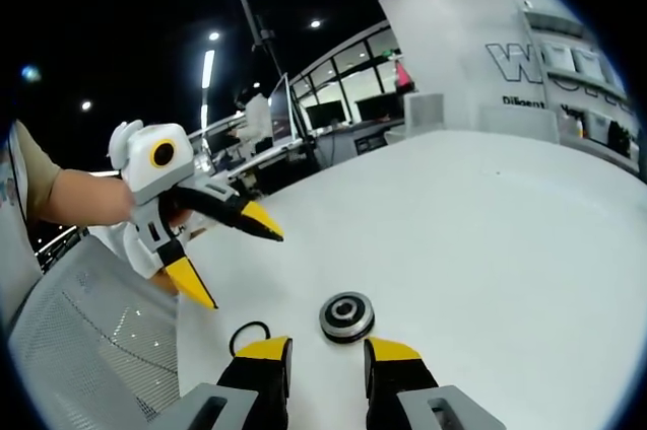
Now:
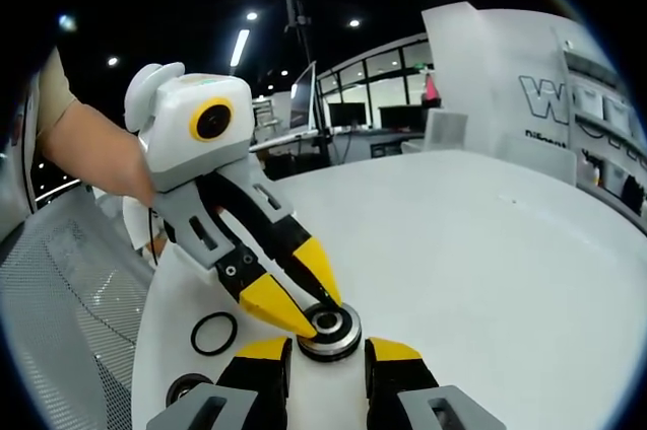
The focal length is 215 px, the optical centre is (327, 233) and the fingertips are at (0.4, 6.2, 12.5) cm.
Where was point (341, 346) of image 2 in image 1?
[358, 327]
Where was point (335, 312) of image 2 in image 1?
[350, 301]
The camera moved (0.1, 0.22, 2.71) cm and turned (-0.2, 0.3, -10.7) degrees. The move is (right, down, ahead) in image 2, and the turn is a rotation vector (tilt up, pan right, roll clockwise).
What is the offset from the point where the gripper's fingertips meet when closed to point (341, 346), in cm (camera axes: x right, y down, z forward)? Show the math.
In image 1: (358, 327)
Lens distortion: too large to triangulate
Depth by eye ≈ 11.3 cm
Right of the camera ≈ 0.8 cm
Down from the camera ≈ 6.6 cm
Offset = (right, down, depth) - fingertips = (0.8, 6.6, 11.3) - (0.4, 6.2, 12.5) = (0.4, 0.4, -1.2) cm
Between the fingers? yes
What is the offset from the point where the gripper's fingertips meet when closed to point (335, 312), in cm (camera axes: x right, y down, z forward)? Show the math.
In image 1: (350, 301)
Lens distortion: small
Corrected for the turn = (350, 301) rotated by (0.2, -0.3, 10.7) degrees = (336, 303)
Disparity in y = 303 - 312 = -9 px, too small to triangulate
Depth by eye ≈ 13.2 cm
Right of the camera ≈ 0.5 cm
Down from the camera ≈ 5.1 cm
Offset = (right, down, depth) - fingertips = (0.5, 5.1, 13.2) - (0.4, 6.2, 12.5) = (0.1, -1.1, 0.7) cm
Between the fingers? maybe
